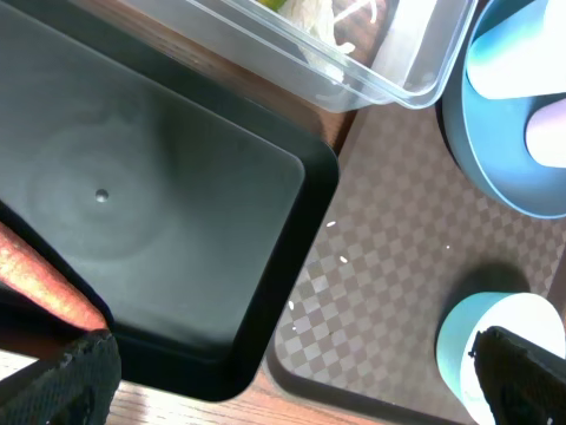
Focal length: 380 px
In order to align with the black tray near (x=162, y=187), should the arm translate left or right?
Left, that's it.
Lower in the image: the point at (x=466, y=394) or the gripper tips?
The point at (x=466, y=394) is lower in the image.
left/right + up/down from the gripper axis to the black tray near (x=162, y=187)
Shift 9.0 cm left and 2.7 cm down.
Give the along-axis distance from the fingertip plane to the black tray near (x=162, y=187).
17.2 cm.
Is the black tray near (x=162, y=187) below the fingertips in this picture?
No.
